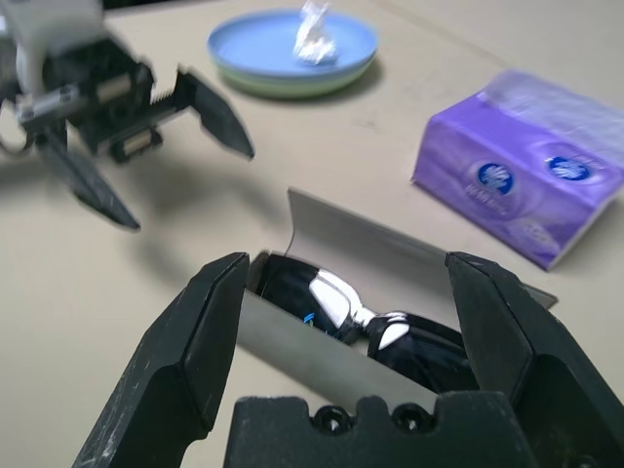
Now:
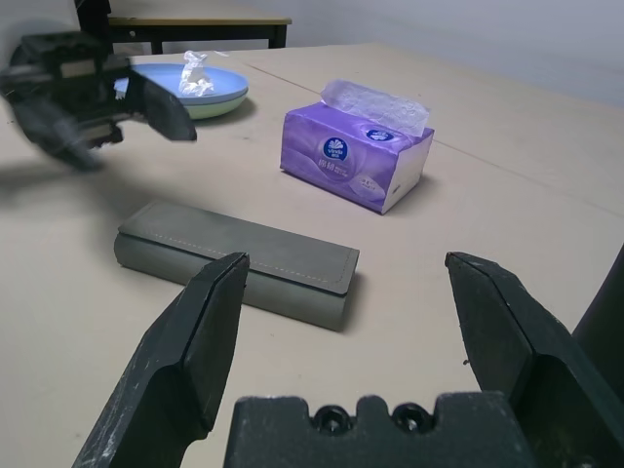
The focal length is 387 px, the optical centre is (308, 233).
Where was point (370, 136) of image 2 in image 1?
[553, 170]
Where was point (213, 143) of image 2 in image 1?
[330, 133]
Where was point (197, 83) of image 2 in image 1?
[316, 43]
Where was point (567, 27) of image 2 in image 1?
out of view
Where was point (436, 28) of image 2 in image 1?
out of view
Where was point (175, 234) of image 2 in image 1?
[281, 313]
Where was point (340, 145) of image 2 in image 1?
[504, 175]
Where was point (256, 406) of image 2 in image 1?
on the gripper
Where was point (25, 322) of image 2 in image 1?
hidden
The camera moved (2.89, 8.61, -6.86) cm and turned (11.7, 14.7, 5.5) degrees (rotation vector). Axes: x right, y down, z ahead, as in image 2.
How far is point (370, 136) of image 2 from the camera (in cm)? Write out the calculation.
In image 1: (553, 170)
Lens distortion: small
With the camera's turn undone = (553, 170) rotated by (-11.7, -14.7, -5.5) degrees = (426, 237)
Shift in y = 237 - 136 = 101 px
Pixels from centre = 237 - 233 = 4 px
Depth = (focal length * move down - pixels from centre * move ahead) / shift = (387 * 8.61 - 4 * (-6.86)) / 101 = (3332.07 - (-27.44)) / 101 = 3359.51 / 101 = 33.3 cm
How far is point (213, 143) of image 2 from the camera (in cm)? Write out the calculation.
In image 1: (330, 133)
Lens distortion: small
With the camera's turn undone = (330, 133) rotated by (-11.7, -14.7, -5.5) degrees = (224, 216)
Shift in y = 216 - 143 = 73 px
Pixels from centre = 216 - 233 = -17 px
Depth = (focal length * move down - pixels from centre * move ahead) / shift = (387 * 8.61 - (-17) * (-6.86)) / 73 = (3332.07 - 116.62) / 73 = 3215.45 / 73 = 44.0 cm
